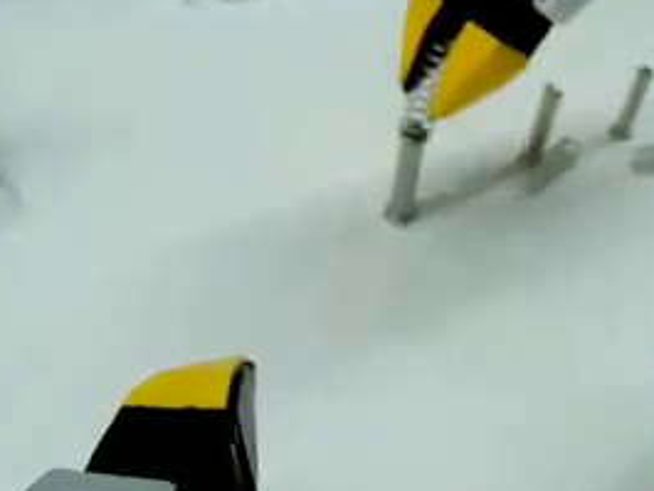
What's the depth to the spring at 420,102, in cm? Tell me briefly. I'd say 22.6 centimeters.
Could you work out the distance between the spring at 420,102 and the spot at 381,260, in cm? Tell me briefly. That's roughly 8.1 centimeters.
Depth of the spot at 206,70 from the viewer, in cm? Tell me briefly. It's about 36.7 centimeters away.
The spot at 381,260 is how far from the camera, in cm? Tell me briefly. Roughly 26.2 centimeters from the viewpoint.
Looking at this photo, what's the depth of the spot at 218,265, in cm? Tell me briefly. Depth: 25.7 centimeters.
